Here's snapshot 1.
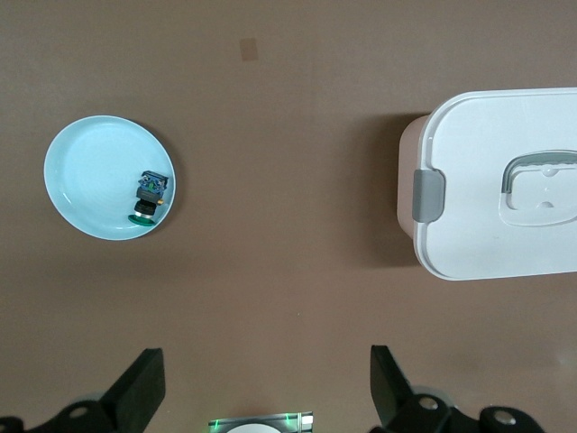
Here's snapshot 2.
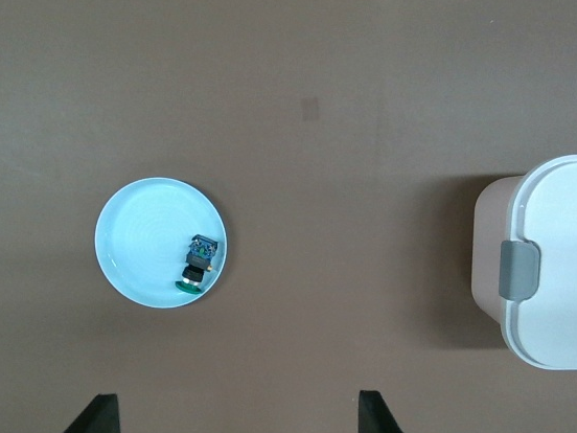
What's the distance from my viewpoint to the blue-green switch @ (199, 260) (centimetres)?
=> 55.5
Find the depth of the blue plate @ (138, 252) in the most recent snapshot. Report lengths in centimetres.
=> 58.3
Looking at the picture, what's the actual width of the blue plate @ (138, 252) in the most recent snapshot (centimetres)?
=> 18.6
